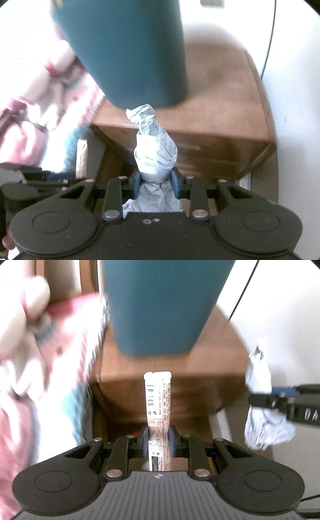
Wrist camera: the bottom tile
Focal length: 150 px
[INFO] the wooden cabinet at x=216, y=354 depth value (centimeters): 39.1
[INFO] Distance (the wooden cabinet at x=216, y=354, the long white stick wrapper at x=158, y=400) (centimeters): 32.5
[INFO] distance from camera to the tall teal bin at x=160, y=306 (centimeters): 21.0
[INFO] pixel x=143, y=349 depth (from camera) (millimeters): 309
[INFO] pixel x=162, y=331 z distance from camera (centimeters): 26.6
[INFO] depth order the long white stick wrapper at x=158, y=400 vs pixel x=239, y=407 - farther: pixel x=239, y=407
